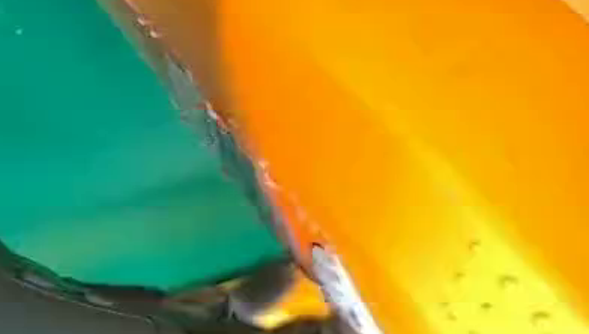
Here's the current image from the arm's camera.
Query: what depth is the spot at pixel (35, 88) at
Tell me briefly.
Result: 252 mm, roughly.
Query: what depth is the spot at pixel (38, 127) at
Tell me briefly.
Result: 269 mm, roughly.
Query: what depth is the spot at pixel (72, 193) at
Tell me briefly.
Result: 304 mm, roughly.
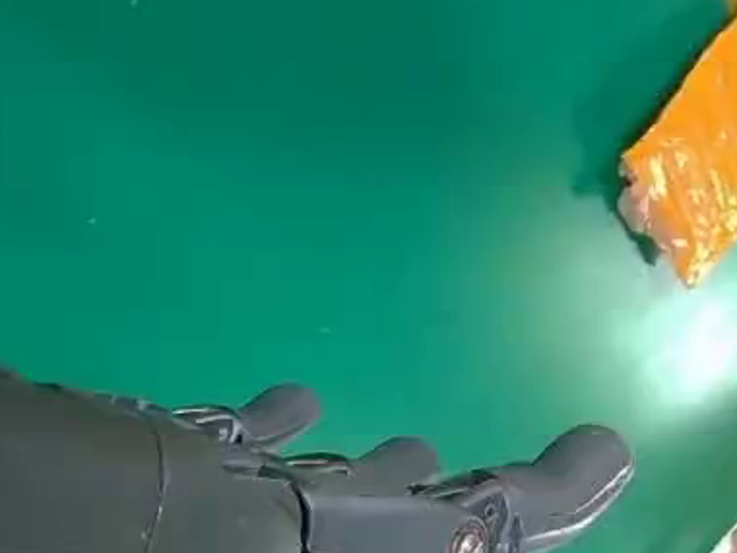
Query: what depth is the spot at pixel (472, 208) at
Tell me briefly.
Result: 357 mm, roughly.
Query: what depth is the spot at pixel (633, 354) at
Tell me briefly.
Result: 486 mm, roughly.
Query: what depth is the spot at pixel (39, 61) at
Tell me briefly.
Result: 238 mm, roughly.
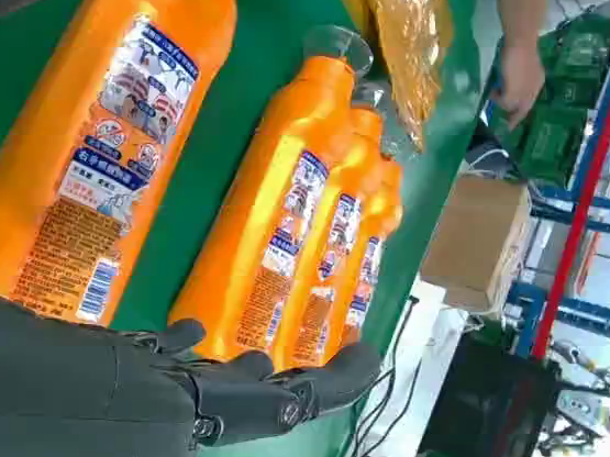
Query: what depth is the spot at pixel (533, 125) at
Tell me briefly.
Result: 2409 mm, roughly.
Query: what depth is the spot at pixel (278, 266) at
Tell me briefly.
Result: 368 mm, roughly.
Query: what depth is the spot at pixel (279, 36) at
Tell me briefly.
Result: 400 mm, roughly.
